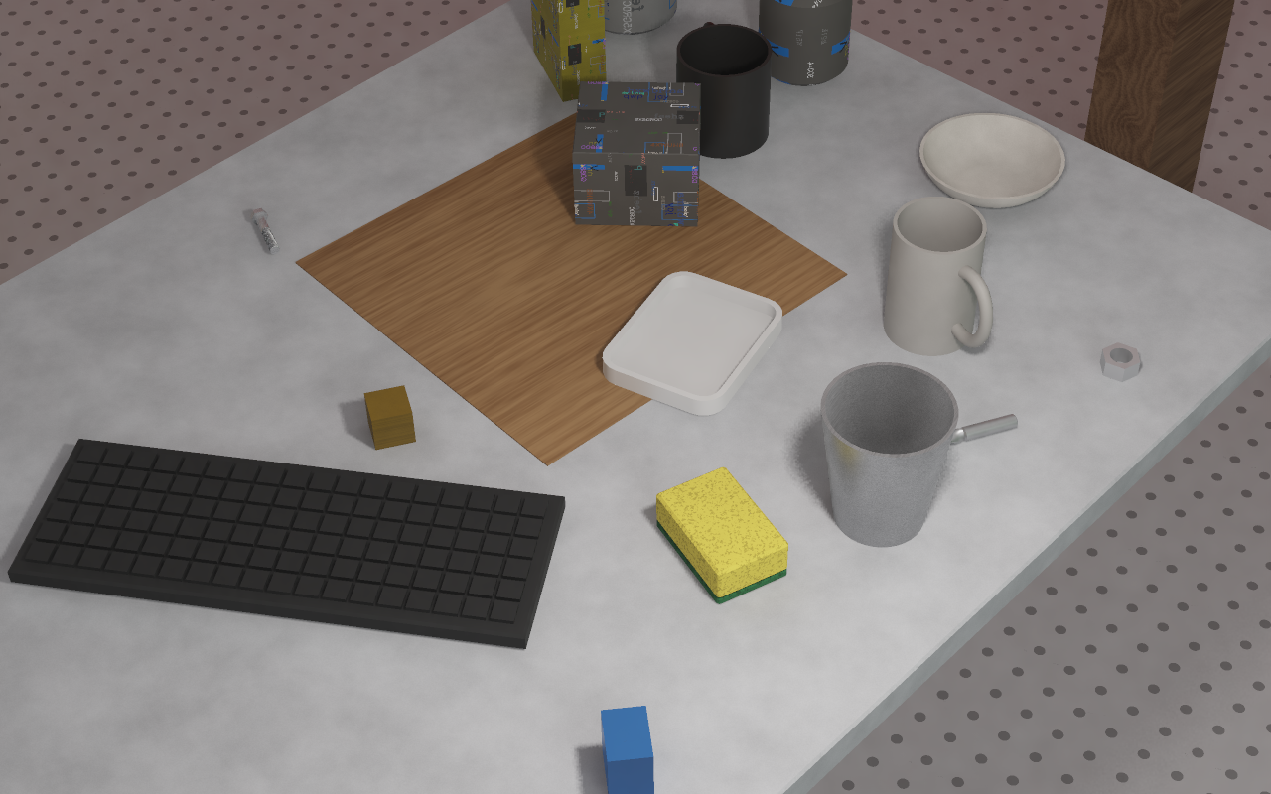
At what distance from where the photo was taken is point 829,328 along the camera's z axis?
1540 millimetres

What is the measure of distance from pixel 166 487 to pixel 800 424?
45.5cm

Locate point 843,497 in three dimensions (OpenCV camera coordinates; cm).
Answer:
(14.0, 6.8, 135.2)

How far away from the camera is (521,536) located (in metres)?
1.37

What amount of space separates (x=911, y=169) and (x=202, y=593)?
27.75 inches

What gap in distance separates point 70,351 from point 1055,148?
808 mm

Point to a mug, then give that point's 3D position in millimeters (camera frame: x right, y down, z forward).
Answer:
[936, 280], at (220, -85, 1463)

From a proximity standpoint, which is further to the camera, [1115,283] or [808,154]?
[808,154]

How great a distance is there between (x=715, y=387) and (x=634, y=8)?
476 mm

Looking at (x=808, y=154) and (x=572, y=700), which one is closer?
(x=572, y=700)

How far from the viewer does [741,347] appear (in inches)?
59.76

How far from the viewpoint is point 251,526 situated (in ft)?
4.51

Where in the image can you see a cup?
(885, 424)

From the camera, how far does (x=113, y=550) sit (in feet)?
4.47

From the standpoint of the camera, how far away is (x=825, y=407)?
1.33m

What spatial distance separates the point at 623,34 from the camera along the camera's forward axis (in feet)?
6.02

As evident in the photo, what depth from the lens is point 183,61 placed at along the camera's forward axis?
3185mm

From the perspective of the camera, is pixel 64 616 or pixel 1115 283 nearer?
pixel 64 616

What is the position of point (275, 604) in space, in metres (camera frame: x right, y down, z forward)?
(-0.239, 0.138, 1.327)
